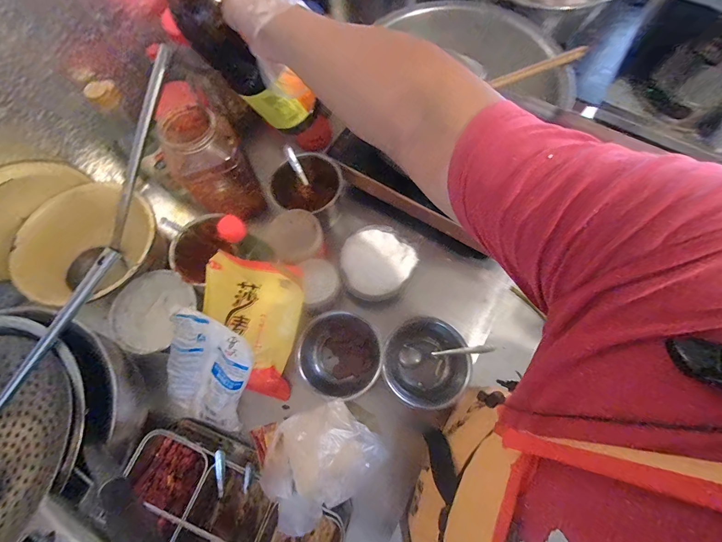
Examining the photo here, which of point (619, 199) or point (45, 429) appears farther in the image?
point (45, 429)

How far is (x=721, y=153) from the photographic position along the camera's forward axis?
1210 millimetres

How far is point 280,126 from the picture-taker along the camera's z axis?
0.550 meters

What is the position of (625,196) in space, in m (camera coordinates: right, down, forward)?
(0.139, -0.039, 0.161)

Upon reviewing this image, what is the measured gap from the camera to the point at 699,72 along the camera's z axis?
1.089 meters

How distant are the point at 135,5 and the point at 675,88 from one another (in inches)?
68.28

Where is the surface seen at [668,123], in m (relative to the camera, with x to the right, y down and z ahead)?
(1.294, -0.622, 1.288)

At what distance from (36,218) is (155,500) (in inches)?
19.48

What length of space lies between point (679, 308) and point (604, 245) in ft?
0.136

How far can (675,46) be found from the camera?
1.045 meters

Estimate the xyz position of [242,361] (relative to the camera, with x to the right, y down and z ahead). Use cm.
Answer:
(-16.3, 12.4, 42.0)

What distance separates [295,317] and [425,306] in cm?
25.9

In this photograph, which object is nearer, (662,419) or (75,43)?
(662,419)

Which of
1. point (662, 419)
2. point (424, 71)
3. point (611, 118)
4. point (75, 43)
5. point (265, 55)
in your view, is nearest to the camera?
point (662, 419)

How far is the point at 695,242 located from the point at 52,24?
76.8 centimetres

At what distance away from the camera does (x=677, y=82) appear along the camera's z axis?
115.0cm

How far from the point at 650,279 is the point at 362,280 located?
1.493ft

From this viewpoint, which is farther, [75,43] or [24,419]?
[75,43]

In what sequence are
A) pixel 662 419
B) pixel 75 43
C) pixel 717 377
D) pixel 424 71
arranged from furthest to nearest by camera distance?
pixel 75 43, pixel 424 71, pixel 662 419, pixel 717 377

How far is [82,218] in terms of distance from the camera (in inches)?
22.46

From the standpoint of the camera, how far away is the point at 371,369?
1.803 feet

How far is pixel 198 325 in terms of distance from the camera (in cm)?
42.9

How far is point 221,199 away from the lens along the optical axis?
0.563 metres
